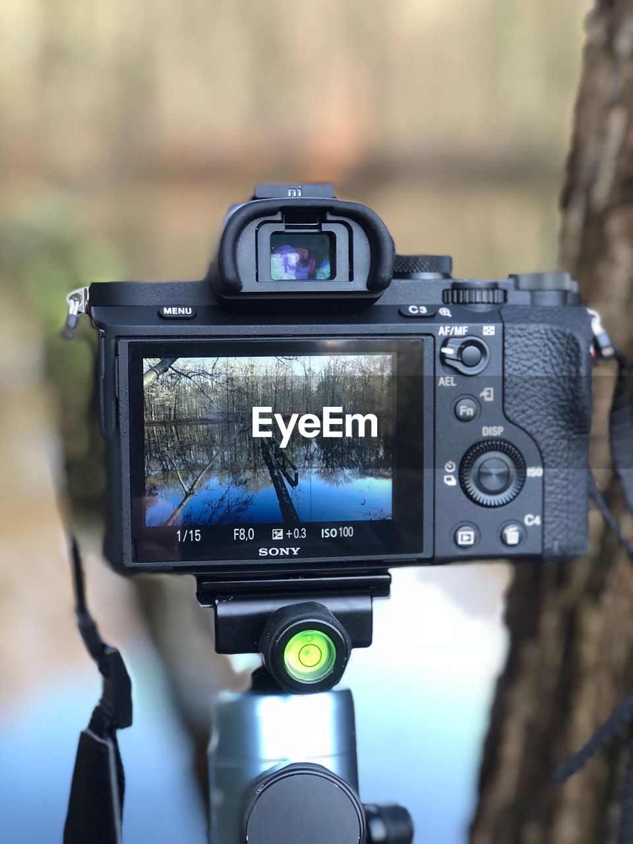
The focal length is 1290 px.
How far does the green bubble level lie from the point of view of this shot?
A) 171 mm
B) 592 mm
C) 318 mm
D) 92 mm
C) 318 mm
What distance separates the rear command dial from the camera?
A) 217 mm
B) 333 mm
C) 510 mm
B) 333 mm
How far into the scene is the sony mirrorless camera near (339,404), counting from the camera?
A) 575 mm
B) 324 mm
B) 324 mm
Could you estimate how far the camera lcd screen near (275,449) is from the camera?
A) 583 mm
B) 323 mm
C) 1052 mm
B) 323 mm
